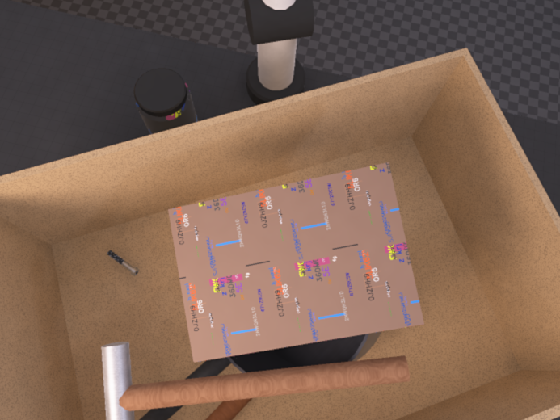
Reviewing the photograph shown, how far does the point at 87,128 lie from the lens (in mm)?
759

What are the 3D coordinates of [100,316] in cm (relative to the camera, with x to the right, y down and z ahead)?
(-25.1, 14.9, 66.7)

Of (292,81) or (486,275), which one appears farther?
(292,81)

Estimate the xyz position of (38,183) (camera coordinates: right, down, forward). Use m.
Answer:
(-0.265, -0.029, 0.519)

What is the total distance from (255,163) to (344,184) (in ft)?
0.710

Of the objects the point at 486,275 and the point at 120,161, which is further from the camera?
the point at 486,275

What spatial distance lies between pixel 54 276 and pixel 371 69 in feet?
4.699

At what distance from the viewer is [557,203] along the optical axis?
742mm

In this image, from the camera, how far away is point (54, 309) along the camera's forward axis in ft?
2.092

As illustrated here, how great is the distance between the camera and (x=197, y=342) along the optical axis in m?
0.492

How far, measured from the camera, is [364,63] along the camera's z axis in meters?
1.778

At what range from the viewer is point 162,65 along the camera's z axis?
0.799 m

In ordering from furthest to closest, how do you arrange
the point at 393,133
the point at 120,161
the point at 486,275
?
the point at 393,133
the point at 486,275
the point at 120,161

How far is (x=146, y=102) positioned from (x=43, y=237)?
0.785ft

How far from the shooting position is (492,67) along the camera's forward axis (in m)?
1.789

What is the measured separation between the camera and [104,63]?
31.38 inches

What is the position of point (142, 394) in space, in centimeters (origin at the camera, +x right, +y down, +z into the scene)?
(-13.7, 18.5, 47.7)

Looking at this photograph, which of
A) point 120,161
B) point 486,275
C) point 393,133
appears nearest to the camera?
point 120,161

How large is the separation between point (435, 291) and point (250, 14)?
465mm

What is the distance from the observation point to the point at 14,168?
734 mm

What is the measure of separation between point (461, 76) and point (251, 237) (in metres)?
0.335

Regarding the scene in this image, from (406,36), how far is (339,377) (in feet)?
5.444
